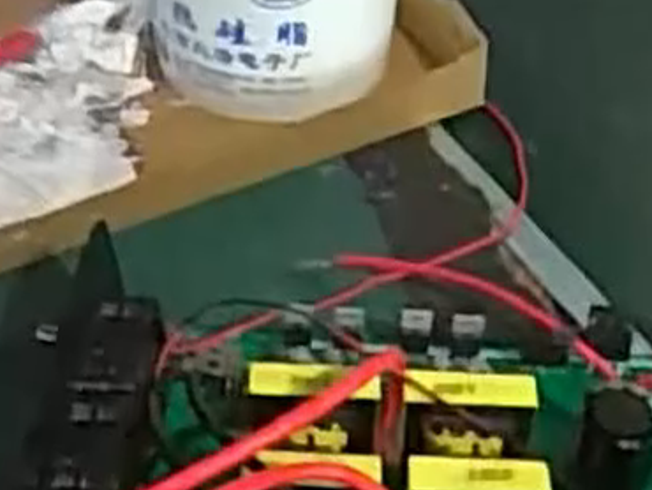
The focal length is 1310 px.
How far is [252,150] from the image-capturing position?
1.801 ft

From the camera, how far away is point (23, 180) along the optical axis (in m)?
0.53

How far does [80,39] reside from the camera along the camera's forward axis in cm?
58.7

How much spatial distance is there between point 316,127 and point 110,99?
0.10m

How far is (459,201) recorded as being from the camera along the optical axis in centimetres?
53.7

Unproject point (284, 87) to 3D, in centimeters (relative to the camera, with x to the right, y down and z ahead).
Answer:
(-1.7, -6.7, 55.0)

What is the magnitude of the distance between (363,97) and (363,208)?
4.6 cm

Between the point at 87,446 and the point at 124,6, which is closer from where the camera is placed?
the point at 87,446

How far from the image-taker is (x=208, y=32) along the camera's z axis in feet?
1.75

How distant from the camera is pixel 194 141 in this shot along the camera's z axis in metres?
0.56

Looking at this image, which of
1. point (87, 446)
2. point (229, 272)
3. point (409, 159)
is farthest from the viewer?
point (409, 159)

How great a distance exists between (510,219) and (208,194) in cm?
12.3

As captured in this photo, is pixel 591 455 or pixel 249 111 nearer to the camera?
pixel 591 455

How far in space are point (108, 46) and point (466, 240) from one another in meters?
0.20

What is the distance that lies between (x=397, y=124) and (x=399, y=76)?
2.6 centimetres

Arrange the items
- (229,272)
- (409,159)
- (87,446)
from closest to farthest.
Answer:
(87,446) < (229,272) < (409,159)

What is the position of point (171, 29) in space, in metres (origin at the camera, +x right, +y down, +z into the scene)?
(-0.065, -0.091, 0.544)

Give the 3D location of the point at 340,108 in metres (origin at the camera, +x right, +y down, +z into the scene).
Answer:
(0.006, -0.056, 0.533)

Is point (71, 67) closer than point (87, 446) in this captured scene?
No

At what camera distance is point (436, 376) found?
0.41 metres

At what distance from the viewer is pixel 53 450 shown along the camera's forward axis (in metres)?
0.40

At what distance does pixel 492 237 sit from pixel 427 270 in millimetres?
40

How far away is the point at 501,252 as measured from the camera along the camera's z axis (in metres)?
0.51
